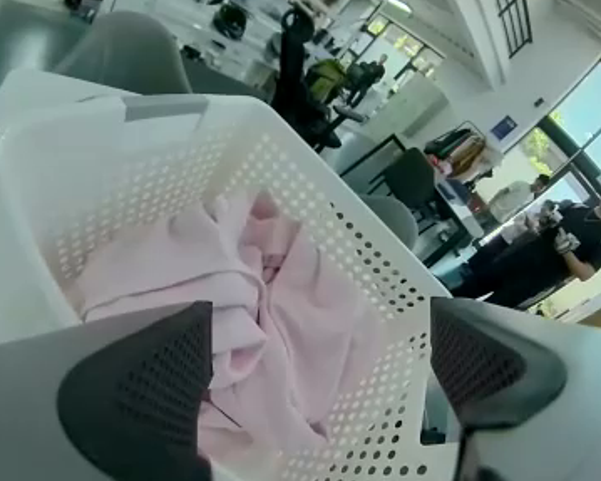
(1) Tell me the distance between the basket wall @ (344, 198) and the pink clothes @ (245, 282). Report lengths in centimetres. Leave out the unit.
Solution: 14.9
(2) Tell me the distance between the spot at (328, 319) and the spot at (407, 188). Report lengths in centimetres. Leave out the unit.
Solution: 205.5
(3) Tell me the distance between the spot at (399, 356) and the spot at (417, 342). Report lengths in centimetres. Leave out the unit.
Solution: 2.8
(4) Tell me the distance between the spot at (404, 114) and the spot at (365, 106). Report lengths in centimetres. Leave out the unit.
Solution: 112.0
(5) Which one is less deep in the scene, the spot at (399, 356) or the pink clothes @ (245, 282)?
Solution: pink clothes @ (245, 282)
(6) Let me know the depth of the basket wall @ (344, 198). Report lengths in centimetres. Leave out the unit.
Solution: 28.4
